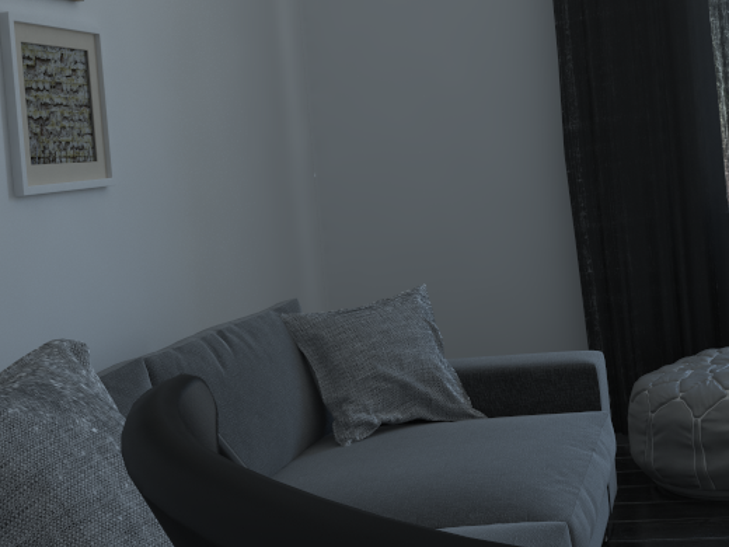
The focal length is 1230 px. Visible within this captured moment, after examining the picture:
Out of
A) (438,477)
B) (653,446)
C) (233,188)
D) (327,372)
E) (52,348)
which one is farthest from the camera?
(233,188)

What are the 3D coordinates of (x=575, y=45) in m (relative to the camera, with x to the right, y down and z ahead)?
(0.75, -0.81, 4.32)

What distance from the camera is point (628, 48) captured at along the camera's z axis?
4268mm

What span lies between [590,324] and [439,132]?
3.00 ft

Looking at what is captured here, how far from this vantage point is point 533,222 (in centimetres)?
457

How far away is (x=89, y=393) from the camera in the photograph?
1.93 metres

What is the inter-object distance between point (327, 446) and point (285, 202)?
4.82ft

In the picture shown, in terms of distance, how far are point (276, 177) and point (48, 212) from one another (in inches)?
60.4

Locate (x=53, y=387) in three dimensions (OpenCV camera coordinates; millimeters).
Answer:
(-454, 164, 1891)

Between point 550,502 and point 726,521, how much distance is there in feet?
3.74

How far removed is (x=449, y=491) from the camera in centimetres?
257

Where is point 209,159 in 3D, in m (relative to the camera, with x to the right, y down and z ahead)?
(-0.47, -0.35, 3.82)

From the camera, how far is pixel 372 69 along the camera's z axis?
4.68 m

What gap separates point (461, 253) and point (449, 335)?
1.04ft

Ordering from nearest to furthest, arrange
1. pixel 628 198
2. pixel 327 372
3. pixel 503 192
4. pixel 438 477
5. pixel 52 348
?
1. pixel 52 348
2. pixel 438 477
3. pixel 327 372
4. pixel 628 198
5. pixel 503 192

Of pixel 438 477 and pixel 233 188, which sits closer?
pixel 438 477

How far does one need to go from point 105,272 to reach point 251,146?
43.8 inches

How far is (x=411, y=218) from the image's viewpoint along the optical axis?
4.70m

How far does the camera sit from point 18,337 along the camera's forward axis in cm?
278

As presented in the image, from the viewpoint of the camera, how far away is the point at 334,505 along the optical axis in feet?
0.85

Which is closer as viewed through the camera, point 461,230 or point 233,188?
point 233,188

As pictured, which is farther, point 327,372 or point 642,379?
point 642,379

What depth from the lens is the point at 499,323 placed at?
15.3ft
